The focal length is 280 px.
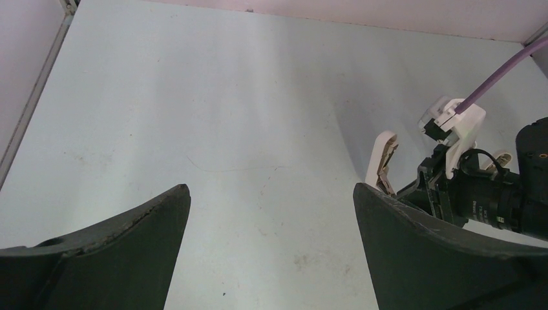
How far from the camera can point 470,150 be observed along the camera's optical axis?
29.6 centimetres

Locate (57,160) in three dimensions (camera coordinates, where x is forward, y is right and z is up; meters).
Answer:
(0.389, -0.309, -0.007)

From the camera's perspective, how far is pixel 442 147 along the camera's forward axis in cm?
32.3

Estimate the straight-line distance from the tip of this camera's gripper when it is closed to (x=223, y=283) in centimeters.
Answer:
25.7

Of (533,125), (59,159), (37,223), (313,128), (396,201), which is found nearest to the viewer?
(396,201)

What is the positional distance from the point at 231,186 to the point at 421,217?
1.122 feet

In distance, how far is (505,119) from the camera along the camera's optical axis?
0.60 metres

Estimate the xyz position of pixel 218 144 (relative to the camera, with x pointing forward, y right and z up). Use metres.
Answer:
(0.445, -0.092, 0.017)

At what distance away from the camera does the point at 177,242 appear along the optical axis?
0.425ft

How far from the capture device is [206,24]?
57.9cm

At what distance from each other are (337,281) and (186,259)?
0.20 meters

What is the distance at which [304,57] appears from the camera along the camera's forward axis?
58.3 centimetres

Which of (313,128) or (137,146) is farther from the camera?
(313,128)

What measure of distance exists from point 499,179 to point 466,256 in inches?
11.12

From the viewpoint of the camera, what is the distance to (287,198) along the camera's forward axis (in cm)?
42.2

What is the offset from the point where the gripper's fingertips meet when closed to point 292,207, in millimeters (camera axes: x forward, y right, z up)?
(267, 27, -60)

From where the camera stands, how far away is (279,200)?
0.42 metres

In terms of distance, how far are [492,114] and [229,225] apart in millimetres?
611

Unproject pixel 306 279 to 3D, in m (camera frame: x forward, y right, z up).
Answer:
(0.371, 0.041, -0.166)

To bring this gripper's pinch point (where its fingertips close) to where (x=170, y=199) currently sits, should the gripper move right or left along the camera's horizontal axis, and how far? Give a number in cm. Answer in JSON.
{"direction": "left", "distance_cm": 4.3}

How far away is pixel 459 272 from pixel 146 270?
9.6cm

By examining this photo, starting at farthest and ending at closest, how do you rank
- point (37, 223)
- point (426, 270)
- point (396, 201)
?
point (37, 223) > point (396, 201) > point (426, 270)

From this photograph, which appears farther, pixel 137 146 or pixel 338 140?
pixel 338 140

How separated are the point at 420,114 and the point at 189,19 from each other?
518 mm

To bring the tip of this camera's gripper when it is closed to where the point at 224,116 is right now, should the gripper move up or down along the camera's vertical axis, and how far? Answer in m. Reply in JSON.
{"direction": "up", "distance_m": 0.084}

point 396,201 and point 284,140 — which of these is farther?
point 284,140

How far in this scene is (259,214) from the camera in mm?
403
